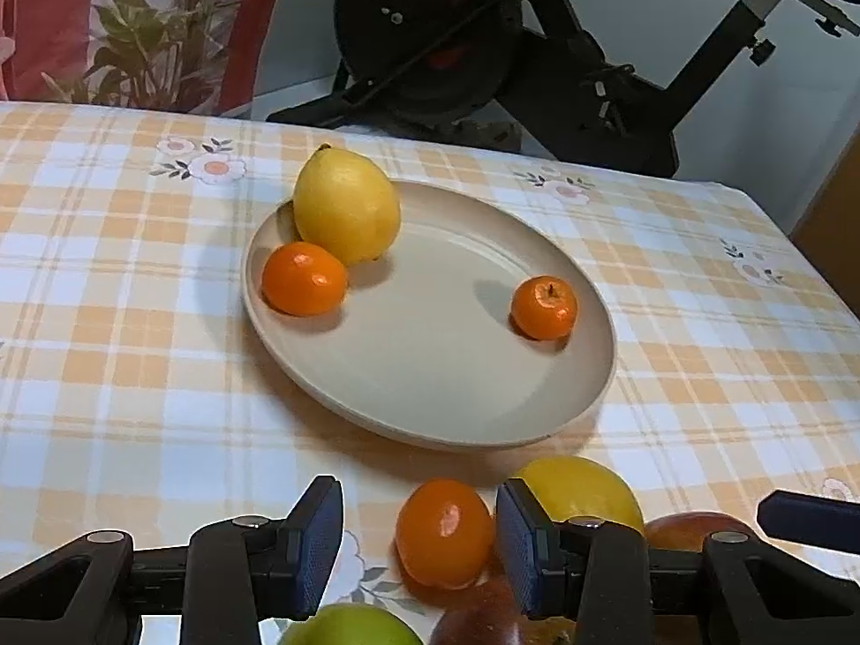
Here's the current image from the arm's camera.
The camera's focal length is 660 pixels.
- gripper opening for the small orange at pixel (304, 283): 0.040 metres
- Euclidean the adjacent lemon at pixel (343, 195)–the small orange at pixel (304, 283): 0.052 metres
